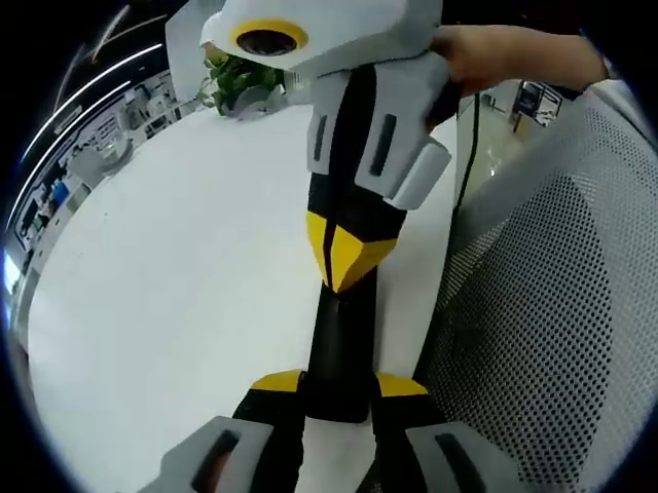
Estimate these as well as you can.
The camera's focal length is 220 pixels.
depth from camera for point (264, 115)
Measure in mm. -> about 428mm
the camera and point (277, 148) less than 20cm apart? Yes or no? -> no
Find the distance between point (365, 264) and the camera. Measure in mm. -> about 114mm
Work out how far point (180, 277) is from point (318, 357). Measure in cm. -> about 15.0cm
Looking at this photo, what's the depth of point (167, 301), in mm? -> about 150mm
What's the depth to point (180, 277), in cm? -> about 16.5cm
